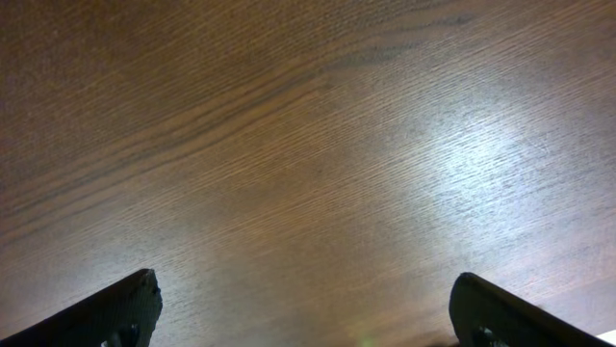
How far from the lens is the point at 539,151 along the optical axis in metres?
0.24

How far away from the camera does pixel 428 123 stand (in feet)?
0.74

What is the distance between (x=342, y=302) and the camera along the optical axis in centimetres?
29.9

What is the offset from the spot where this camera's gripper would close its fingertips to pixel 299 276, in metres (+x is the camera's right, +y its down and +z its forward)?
(-0.005, 0.059, 0.187)

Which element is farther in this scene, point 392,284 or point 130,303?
point 392,284

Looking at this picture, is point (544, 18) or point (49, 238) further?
point (49, 238)

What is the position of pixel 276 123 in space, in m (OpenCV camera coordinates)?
(-0.020, -0.034, 0.221)

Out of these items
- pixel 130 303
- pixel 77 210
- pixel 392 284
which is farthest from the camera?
pixel 392 284

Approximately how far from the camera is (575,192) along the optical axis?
10.25 inches

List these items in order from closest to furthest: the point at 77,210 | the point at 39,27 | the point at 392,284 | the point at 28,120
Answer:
1. the point at 39,27
2. the point at 28,120
3. the point at 77,210
4. the point at 392,284

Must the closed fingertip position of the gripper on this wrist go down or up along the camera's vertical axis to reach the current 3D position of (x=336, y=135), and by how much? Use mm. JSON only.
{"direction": "up", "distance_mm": 62}

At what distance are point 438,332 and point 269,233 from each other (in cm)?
21.6

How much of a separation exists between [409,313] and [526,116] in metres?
0.21

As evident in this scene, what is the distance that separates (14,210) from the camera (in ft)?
0.78

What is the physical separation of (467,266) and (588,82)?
0.17 meters

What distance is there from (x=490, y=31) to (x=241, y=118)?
175 millimetres

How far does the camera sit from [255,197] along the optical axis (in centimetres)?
24.5

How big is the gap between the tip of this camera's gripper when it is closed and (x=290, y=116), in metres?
0.14

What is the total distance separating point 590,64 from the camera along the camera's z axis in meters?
0.21

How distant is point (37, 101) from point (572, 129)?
1.256 ft

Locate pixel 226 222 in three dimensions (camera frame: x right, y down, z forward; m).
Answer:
(-0.064, 0.040, 0.253)

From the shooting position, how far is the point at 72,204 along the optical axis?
0.783ft

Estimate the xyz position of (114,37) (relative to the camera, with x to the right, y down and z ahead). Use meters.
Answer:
(-0.118, -0.084, 0.191)

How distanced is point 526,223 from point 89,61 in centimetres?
35.8

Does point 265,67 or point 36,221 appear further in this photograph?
point 36,221

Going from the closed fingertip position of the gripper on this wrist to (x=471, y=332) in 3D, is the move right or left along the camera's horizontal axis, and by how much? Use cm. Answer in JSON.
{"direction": "right", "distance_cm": 4.6}

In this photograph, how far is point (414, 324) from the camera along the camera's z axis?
31.9 centimetres
